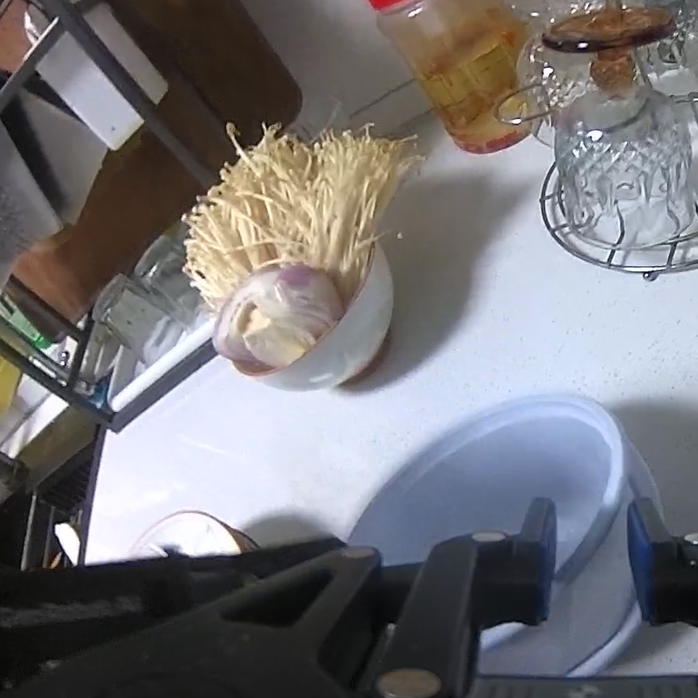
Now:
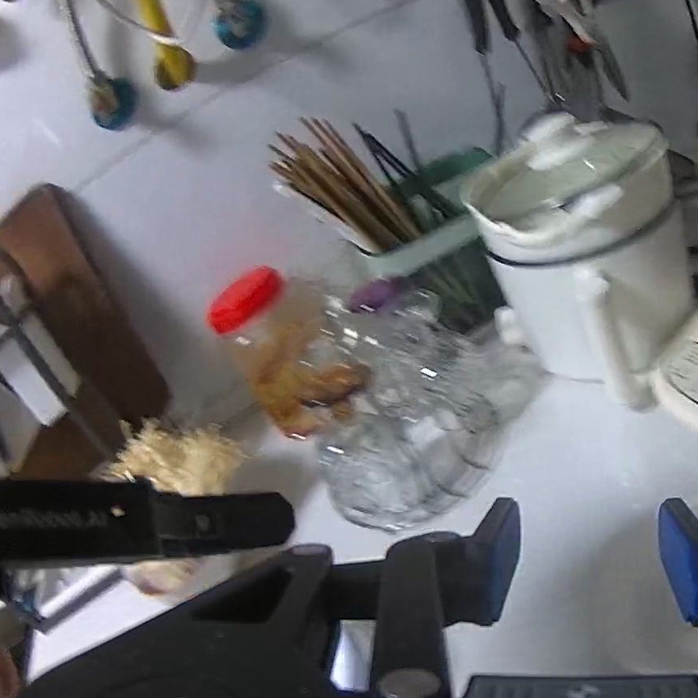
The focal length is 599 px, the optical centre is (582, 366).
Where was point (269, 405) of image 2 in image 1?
[445, 106]
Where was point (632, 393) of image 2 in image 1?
out of view
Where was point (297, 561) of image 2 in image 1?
on the gripper
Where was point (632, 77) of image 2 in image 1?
out of view
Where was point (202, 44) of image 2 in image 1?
out of view
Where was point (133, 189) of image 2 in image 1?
out of view
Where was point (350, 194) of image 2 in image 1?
out of view
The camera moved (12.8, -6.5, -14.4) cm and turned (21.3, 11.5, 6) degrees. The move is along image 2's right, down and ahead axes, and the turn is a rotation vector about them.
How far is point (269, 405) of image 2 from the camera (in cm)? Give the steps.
Match in image 1: (445, 106)
Lens distortion: too large to triangulate
Estimated depth ≈ 57.3 cm
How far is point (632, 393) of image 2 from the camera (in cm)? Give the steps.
Match in image 1: out of view, so can't triangulate
Estimated depth ≈ 47.1 cm
